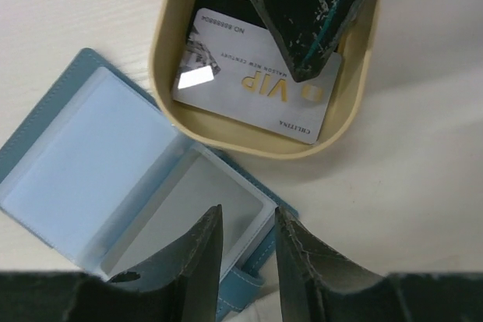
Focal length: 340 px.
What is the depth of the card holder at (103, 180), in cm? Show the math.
Real size: about 16.3 cm
Edges: (28, 116), (254, 294)
Size in the image = sqrt((254 - 28)^2 + (294 - 116)^2) = 288 px
Distance from the camera = focal length * real size / size in the image = 340 * 16.3 / 288 = 19.2 cm
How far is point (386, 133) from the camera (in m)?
0.203
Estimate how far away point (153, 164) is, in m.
0.190
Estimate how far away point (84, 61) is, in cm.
19.6
